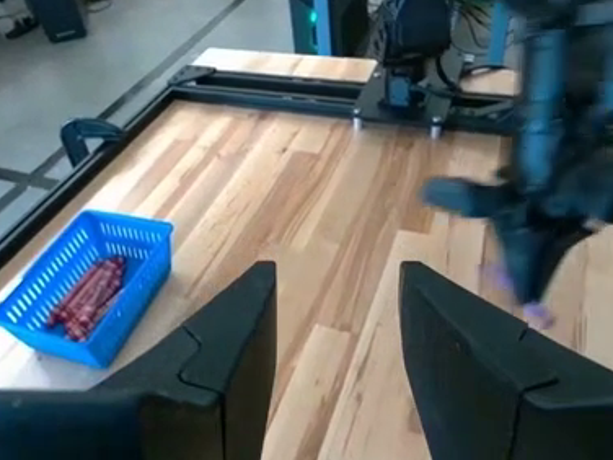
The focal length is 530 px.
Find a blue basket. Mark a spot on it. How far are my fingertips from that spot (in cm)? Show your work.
Where the fingertips would meet: pixel (343, 289), depth ≈ 11.0 cm
Blue basket: pixel (101, 235), depth ≈ 56.8 cm
Forward = object depth - fingertip depth = 56.8 - 11.0 = 45.8 cm
Right of the fingertips ≈ -21.8 cm
Down from the fingertips ≈ 2.3 cm
Total distance = sqrt(forward^2 + right^2 + down^2) = sqrt(45.8^2 + (-21.8)^2 + 2.3^2) = 50.8 cm
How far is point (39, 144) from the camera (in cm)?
250.5
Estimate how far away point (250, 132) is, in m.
0.757
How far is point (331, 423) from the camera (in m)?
0.414
